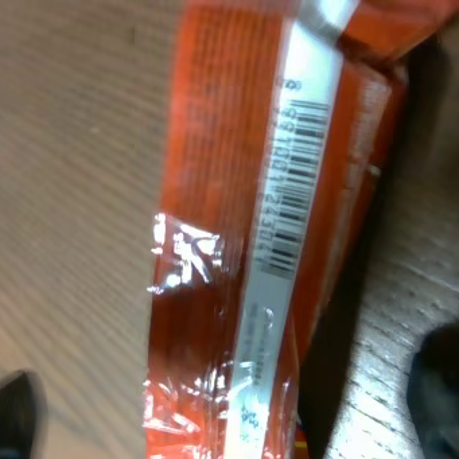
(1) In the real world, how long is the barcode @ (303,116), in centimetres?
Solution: 3.4
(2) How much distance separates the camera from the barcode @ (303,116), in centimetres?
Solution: 7.9
